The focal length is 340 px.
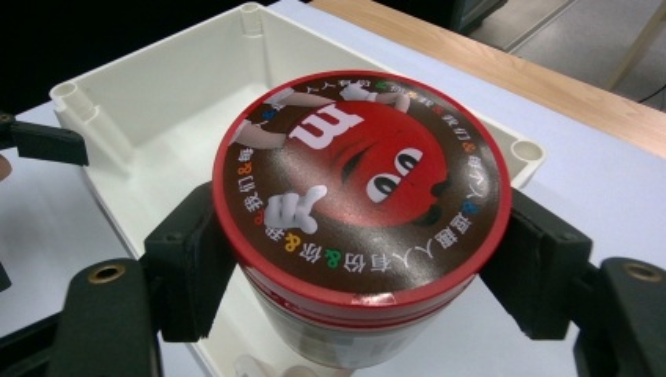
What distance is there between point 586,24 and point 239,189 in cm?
219.2

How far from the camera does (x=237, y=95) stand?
0.364m

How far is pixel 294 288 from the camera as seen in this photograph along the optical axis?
64 mm

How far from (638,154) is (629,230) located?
0.088 m

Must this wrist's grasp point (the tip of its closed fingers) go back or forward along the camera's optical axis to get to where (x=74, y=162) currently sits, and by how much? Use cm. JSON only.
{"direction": "forward", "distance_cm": 11.7}

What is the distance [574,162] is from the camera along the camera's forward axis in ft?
0.948

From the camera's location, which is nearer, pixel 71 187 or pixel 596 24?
pixel 71 187

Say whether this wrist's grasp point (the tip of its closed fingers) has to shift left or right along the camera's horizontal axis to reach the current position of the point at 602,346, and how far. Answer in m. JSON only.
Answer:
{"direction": "right", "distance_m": 0.041}

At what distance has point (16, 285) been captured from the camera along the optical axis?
255 mm

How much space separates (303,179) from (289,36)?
27.1cm

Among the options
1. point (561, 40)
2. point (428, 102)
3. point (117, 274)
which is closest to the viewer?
point (117, 274)

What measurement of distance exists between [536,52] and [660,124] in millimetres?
1467

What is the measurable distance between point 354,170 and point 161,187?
0.270 metres

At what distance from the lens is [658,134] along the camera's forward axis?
12.95 inches

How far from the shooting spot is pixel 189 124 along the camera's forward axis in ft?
1.117

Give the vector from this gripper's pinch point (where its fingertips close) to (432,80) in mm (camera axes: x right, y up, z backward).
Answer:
(101, 126, -258)

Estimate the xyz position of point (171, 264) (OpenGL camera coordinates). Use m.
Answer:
(-0.032, -0.015, -0.069)

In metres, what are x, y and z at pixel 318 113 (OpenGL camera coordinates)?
(-0.004, 0.020, -0.090)

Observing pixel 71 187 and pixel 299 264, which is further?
pixel 71 187

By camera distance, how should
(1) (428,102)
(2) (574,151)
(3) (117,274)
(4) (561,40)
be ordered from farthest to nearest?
(4) (561,40), (2) (574,151), (1) (428,102), (3) (117,274)

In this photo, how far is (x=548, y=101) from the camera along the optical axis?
0.369 metres

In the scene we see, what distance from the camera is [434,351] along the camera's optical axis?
0.673ft

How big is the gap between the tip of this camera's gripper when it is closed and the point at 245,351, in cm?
14.8

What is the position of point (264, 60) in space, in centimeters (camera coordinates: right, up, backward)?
(-6.9, 13.4, -35.3)

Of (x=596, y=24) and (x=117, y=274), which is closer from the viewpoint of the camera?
(x=117, y=274)

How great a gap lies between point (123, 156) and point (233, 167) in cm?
27.9

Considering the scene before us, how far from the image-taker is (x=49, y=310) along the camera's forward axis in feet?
0.790
